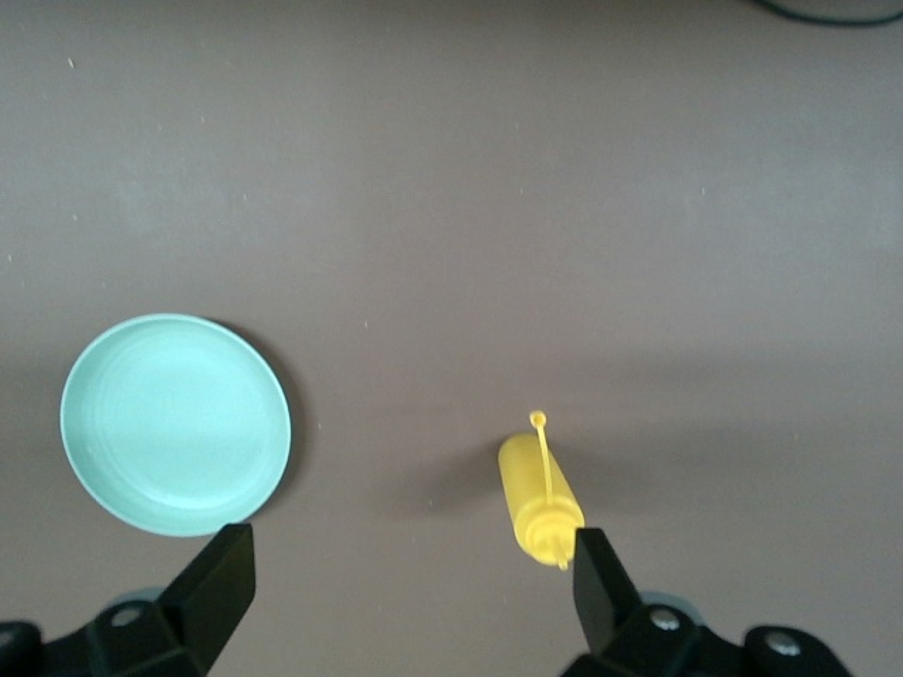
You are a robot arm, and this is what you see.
- Tell me whether the mint-green plate at [177, 423] sits left of the fingers.
- yes
- Would a move to the left bring the gripper in line with the yellow squeeze bottle at [546, 515]?
- no
- How much farther forward along the tool axis is the yellow squeeze bottle at [546, 515] than the fingertips?
- Estimated 0.185 m.
- Along the approach axis, how far is the mint-green plate at [177, 423] ahead of the jaws?
- It's 0.325 m.
